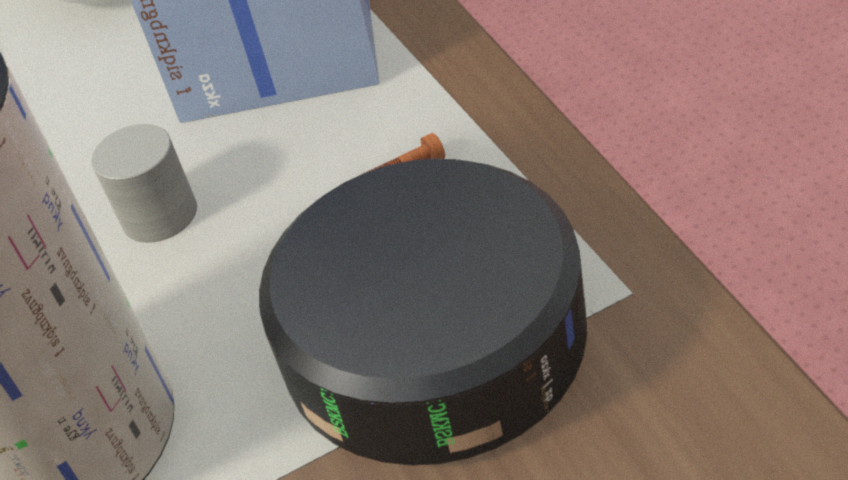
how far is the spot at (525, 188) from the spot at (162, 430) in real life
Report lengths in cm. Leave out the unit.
11.6

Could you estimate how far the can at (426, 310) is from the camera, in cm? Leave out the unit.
30.1

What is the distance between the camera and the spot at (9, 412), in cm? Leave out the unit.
27.6

